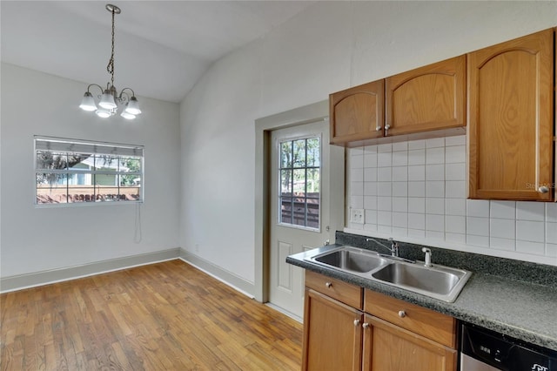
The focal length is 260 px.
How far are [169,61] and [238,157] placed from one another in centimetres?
180

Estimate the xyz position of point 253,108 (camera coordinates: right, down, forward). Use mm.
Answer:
(-302, -937, 3125)

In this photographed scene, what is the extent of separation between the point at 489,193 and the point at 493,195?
0.02 metres

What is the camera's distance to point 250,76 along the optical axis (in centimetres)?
318

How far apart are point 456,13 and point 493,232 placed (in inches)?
54.1

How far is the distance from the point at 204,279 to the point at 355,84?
10.7 feet

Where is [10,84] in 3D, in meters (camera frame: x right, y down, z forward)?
(-3.42, -1.28, 3.28)

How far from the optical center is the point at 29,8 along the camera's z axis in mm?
2670

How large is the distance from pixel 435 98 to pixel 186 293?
3.32m

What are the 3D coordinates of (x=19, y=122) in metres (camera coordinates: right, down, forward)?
(-3.37, -0.82, 3.34)

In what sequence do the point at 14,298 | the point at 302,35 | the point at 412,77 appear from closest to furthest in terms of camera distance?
the point at 412,77 → the point at 302,35 → the point at 14,298

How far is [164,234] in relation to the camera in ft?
15.3

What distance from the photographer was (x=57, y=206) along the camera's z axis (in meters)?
3.62

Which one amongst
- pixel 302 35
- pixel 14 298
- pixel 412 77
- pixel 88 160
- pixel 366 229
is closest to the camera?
pixel 412 77

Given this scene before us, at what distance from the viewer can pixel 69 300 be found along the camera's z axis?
3064mm

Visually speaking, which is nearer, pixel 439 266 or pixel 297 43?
pixel 439 266

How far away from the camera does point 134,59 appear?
3.55m

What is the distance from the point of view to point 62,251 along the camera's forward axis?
3.67m

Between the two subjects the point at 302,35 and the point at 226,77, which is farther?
the point at 226,77

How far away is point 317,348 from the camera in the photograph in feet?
5.41

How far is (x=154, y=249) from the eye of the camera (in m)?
4.53

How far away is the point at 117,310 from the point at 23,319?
87 centimetres

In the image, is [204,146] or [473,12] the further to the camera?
[204,146]
